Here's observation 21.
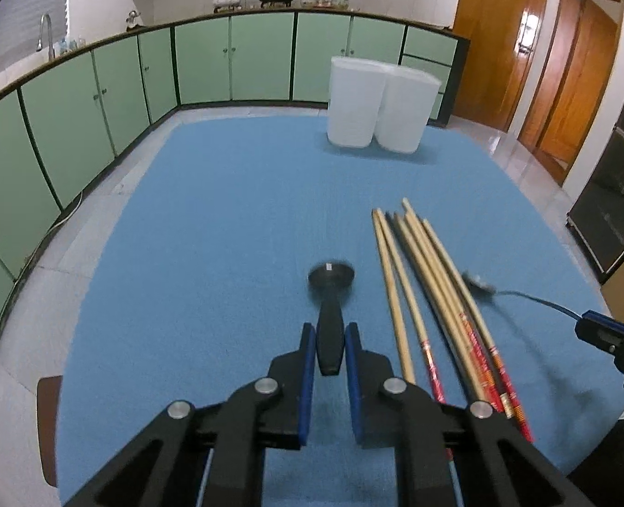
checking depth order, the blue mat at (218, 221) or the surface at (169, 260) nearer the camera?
the surface at (169, 260)
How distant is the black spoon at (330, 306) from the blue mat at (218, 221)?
~6.9 inches
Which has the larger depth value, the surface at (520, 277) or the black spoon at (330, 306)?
the surface at (520, 277)
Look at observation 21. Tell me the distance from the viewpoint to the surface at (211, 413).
~2.7 inches
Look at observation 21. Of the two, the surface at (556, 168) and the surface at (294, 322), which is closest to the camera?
the surface at (294, 322)
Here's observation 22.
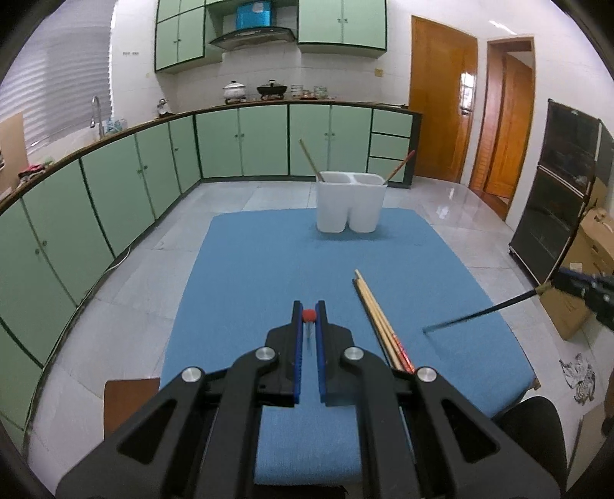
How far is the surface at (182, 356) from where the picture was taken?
~11.0 inches
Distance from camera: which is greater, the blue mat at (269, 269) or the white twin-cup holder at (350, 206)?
the white twin-cup holder
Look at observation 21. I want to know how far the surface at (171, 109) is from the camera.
~71.2 inches
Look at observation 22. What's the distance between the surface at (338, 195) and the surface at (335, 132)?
~67.3 inches
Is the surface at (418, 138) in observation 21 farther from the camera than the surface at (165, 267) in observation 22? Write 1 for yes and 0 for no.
0
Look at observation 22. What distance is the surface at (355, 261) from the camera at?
~17.9 inches
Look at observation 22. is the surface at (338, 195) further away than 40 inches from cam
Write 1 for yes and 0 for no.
0
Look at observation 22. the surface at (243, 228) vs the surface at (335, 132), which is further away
the surface at (335, 132)
